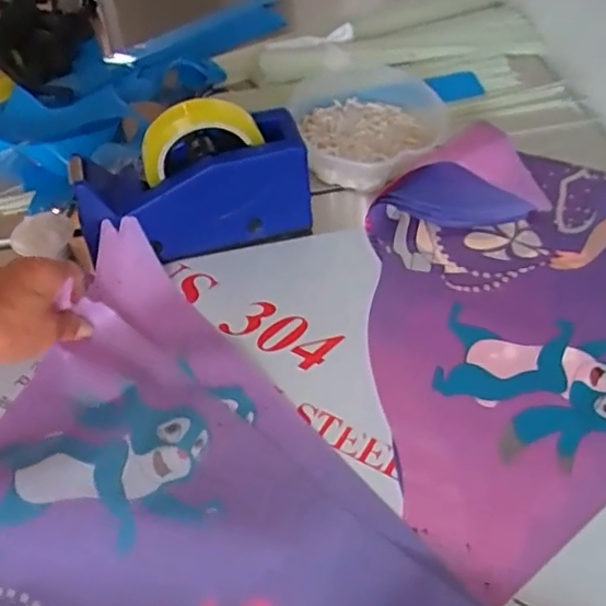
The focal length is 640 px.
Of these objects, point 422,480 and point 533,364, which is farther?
point 533,364

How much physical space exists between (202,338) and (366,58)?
0.433m

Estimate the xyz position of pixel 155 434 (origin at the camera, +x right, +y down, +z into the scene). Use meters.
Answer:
(-0.106, 0.095, 0.460)

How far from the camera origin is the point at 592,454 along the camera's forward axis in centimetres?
45.3

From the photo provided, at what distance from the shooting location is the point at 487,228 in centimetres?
59.1

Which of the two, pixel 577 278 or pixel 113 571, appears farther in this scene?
pixel 577 278

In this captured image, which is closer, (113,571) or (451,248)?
(113,571)

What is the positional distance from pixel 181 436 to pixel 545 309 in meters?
0.311

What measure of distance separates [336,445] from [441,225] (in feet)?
0.801

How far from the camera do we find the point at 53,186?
683 millimetres

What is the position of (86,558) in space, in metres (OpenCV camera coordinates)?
(-0.139, 0.165, 0.411)

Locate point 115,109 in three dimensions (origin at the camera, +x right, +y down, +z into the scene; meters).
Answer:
(-0.202, -0.208, 0.687)

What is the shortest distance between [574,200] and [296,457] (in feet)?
1.213

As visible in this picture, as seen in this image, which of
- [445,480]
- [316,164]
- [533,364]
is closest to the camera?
[445,480]

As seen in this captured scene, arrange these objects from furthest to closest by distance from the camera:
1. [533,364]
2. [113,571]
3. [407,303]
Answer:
1. [407,303]
2. [533,364]
3. [113,571]

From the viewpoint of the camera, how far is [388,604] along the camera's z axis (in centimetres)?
38.6

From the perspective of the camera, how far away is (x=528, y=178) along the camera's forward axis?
61.0cm

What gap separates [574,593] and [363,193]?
15.76 inches

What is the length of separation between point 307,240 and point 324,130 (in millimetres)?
132

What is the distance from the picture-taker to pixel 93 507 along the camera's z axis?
42.6 cm

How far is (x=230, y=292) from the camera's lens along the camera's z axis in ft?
1.845

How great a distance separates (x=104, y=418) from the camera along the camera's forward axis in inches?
18.48

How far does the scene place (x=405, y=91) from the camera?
2.318 feet
